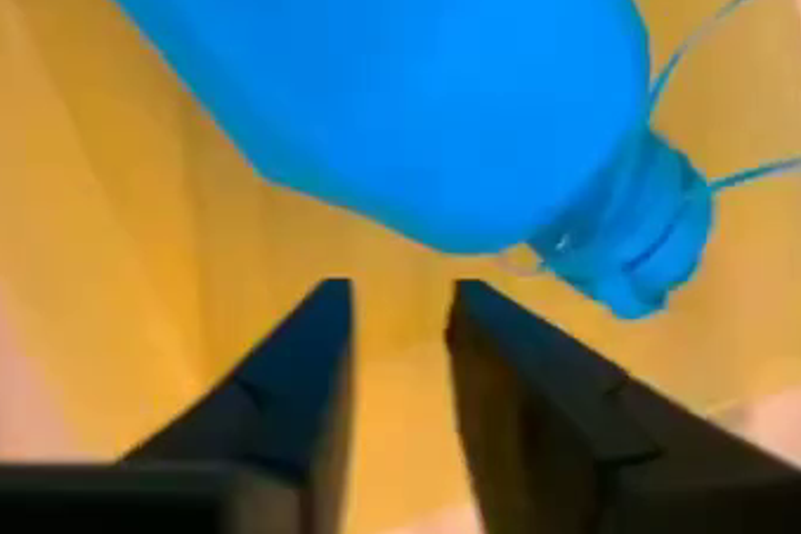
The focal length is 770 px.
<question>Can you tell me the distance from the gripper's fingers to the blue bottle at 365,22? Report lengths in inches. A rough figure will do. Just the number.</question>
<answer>2</answer>
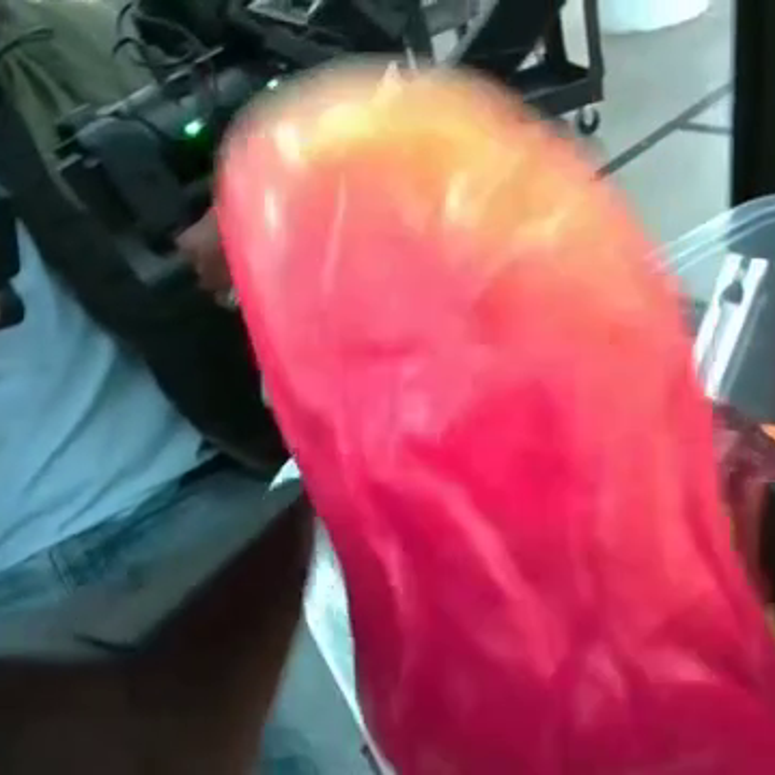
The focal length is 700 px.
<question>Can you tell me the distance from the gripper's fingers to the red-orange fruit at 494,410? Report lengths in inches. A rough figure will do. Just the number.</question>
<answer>1</answer>
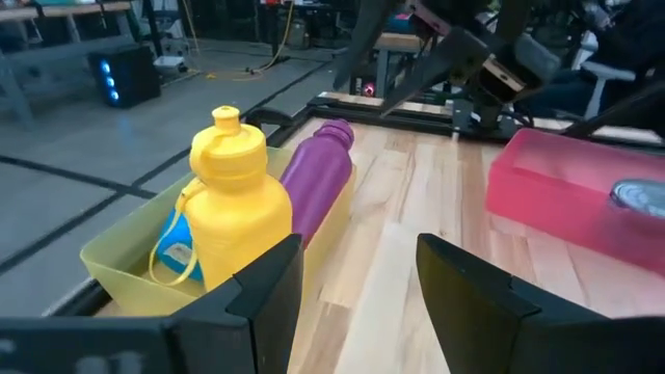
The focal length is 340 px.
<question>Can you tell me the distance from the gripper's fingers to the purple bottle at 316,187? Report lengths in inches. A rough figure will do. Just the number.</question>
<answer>10</answer>
